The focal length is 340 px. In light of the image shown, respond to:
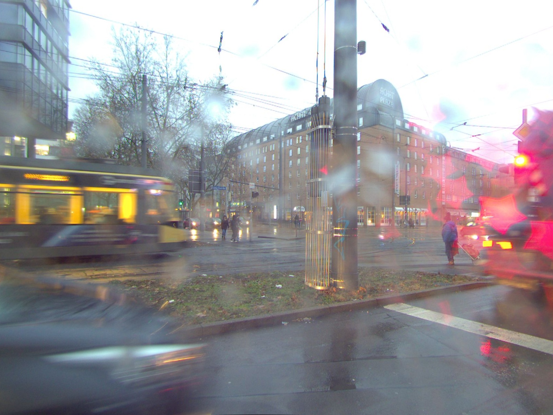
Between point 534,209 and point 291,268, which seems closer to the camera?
point 534,209

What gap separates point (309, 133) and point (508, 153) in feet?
12.2

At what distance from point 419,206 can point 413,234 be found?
52.0 feet

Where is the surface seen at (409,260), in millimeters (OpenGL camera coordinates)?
(4712, -1822, -12350)

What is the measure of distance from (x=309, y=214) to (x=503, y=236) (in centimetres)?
342

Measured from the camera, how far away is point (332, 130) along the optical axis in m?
6.37

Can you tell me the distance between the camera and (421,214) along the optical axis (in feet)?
266

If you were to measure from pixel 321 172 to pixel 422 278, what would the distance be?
143 inches

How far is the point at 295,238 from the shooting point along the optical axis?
6391 mm

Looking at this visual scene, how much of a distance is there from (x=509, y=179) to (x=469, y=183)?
0.67 m

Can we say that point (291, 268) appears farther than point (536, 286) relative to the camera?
Yes

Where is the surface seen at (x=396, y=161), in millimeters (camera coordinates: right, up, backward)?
(24436, 8941, -70767)

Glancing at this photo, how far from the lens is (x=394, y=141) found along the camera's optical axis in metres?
72.1

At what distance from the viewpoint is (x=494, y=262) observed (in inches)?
242

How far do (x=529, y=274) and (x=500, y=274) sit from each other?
439 mm

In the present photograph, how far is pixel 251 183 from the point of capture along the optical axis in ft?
69.8

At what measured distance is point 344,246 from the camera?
6.29 m

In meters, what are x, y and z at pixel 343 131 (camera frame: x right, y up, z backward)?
(1.23, 1.35, -6.37)

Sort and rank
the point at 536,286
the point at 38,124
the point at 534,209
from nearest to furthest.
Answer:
the point at 536,286, the point at 534,209, the point at 38,124

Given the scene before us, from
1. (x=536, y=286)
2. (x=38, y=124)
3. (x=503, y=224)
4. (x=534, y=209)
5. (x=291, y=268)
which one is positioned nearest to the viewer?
(x=536, y=286)

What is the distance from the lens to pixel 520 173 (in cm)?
659

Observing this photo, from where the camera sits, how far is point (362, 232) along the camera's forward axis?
631cm

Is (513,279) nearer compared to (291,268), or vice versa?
(513,279)
